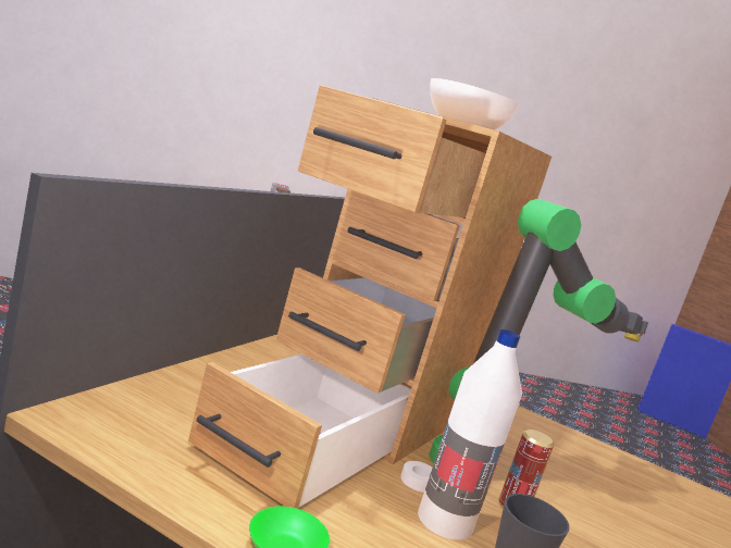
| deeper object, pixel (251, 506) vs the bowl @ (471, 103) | the bowl @ (471, 103) |
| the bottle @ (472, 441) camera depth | 87.0 cm |
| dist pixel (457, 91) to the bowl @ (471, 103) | 3.1 cm |
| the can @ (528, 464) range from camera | 99.3 cm |
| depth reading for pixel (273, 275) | 142.0 cm |
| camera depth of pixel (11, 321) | 87.6 cm |
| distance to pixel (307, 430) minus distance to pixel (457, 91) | -21.8 cm |
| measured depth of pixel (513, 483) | 100.8 cm |
